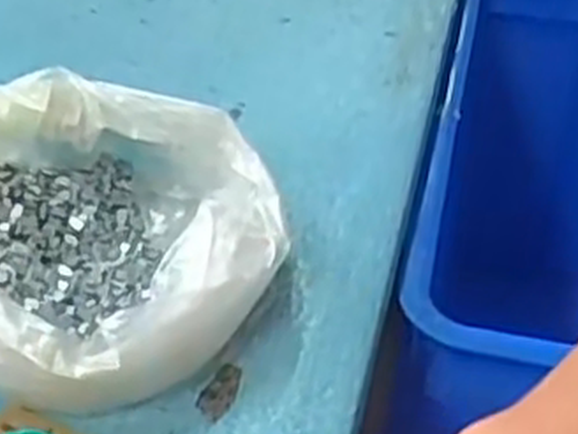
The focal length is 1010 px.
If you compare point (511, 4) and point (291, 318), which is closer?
point (291, 318)

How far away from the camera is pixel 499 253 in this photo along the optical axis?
1064mm

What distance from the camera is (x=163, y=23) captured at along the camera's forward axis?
0.723m

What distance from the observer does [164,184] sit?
0.541 metres

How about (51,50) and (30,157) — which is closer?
(30,157)

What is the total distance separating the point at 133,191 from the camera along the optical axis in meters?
0.543

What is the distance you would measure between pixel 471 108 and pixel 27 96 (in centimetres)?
54.1

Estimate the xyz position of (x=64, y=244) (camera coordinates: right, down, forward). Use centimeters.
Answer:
(-11.4, 1.4, 51.3)

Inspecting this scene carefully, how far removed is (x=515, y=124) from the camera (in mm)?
961

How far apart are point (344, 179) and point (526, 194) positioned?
0.479m

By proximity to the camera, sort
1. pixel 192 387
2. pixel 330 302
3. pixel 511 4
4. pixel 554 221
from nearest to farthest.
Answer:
pixel 192 387 < pixel 330 302 < pixel 511 4 < pixel 554 221

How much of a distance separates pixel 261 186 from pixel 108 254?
85 millimetres

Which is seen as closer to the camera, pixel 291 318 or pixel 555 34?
pixel 291 318

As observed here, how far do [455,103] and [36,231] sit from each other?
0.316 metres

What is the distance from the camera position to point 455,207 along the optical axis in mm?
1032

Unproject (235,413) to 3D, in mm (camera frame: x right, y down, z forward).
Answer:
(-24, 87, 444)

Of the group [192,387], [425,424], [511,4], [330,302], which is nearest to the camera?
[192,387]

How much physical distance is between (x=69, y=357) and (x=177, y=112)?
0.546ft

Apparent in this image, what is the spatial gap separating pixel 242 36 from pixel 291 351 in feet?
0.984

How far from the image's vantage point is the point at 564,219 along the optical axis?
103.2cm

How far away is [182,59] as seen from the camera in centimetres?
67.6

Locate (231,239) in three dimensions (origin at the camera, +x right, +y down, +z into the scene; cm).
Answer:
(-2.7, 1.0, 47.4)

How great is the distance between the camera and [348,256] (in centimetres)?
53.2
